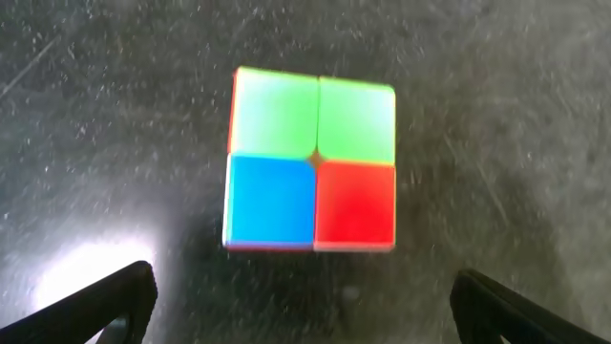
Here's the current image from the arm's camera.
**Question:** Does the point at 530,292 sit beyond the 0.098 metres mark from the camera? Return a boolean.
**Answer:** True

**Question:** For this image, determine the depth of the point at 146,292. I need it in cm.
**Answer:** 9.3 centimetres

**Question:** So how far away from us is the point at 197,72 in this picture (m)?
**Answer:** 0.137 metres

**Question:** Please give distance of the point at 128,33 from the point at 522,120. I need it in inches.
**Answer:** 8.2 inches

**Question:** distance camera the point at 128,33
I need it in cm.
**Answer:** 13.2 centimetres

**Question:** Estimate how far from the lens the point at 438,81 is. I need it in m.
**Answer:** 0.166 metres

